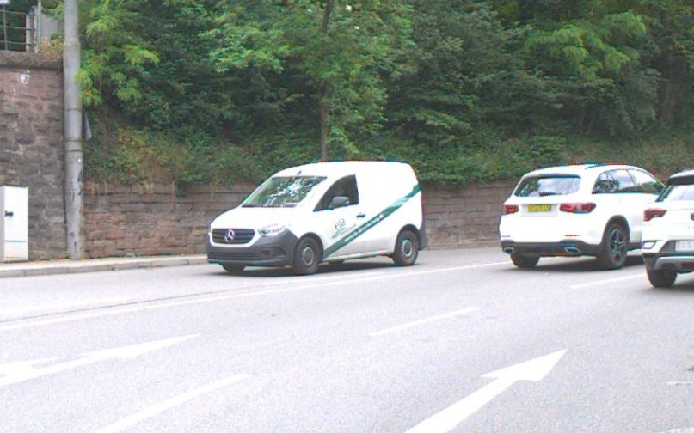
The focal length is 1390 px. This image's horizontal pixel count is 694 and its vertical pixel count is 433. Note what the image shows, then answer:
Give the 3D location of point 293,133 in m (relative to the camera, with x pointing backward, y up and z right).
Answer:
(-33.91, 1.94, -1.30)

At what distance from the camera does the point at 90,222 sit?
28.8m

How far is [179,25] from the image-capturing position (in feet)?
106

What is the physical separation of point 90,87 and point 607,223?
11.0m

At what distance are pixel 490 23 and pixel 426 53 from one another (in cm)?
588

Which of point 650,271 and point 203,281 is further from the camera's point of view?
point 203,281

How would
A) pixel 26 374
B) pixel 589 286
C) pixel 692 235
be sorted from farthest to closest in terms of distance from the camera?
pixel 589 286 → pixel 692 235 → pixel 26 374

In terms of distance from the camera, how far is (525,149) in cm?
3846

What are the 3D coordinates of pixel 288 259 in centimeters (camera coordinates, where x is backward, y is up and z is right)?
(-2250, -66, -95)

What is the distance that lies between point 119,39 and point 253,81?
4.01 metres

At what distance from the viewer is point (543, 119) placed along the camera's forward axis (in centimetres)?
3929

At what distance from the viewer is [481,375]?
1158cm

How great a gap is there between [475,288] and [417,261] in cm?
547

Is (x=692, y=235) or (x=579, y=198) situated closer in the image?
(x=692, y=235)

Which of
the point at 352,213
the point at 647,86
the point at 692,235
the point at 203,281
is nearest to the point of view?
the point at 692,235

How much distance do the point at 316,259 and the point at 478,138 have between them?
15843 mm

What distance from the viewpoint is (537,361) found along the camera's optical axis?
12.4m

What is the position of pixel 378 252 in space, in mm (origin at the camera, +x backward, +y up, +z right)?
(-24205, -583, 547)

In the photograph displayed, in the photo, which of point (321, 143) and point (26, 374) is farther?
point (321, 143)

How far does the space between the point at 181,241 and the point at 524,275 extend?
11044 millimetres

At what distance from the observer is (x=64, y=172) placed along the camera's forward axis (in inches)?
1109

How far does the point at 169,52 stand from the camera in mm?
32271

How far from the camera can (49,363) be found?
11.8 meters
